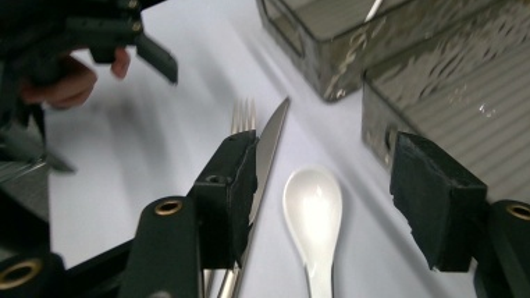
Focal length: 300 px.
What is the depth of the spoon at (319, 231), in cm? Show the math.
True size ~ 3.4 cm
Edge pixels: (290, 231), (338, 231)
Apparent size = 338 - 290 = 48 px
Distance from the camera = focal length * true size / apparent size = 300 * 3.4 / 48 = 21.2 cm
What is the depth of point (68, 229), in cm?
25.6
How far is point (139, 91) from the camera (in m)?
0.34
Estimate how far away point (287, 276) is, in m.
0.21
